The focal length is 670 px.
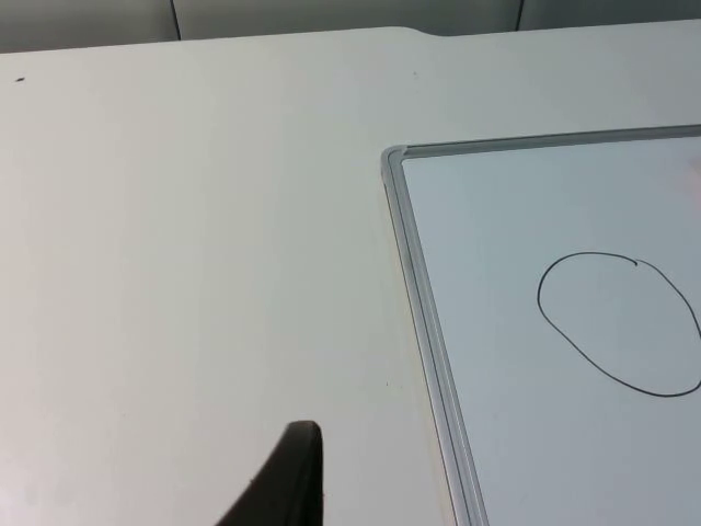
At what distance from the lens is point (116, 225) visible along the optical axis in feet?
1.776

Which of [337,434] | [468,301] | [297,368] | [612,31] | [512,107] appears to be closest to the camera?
[337,434]

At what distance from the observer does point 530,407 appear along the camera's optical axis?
425 mm

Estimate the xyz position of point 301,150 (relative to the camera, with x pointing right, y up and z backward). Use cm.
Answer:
(-4.7, 11.2, -60.5)

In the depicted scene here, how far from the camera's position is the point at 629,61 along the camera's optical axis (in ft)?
2.289

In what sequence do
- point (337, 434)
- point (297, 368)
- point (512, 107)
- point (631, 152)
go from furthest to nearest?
point (512, 107), point (631, 152), point (297, 368), point (337, 434)

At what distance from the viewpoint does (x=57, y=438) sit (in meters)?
0.416

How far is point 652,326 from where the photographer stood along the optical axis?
46.5 centimetres

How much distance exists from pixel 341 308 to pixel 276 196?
0.134 meters

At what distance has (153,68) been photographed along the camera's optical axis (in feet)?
2.293

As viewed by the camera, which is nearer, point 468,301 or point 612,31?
point 468,301

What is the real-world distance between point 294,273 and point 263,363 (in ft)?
0.271

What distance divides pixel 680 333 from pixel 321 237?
26.7 cm

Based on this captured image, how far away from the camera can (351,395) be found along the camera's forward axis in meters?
0.435

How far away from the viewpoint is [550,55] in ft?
2.327

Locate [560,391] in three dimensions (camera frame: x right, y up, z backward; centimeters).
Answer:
(13.2, -7.4, -43.2)

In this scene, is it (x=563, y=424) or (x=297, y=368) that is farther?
(x=297, y=368)

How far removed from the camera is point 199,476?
0.399 meters

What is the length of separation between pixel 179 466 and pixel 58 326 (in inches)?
5.81

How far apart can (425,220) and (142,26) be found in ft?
1.473

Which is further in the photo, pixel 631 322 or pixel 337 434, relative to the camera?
pixel 631 322

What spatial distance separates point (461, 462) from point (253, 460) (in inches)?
4.90

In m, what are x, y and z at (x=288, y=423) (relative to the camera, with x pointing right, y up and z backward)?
(-0.041, -0.093, -0.421)
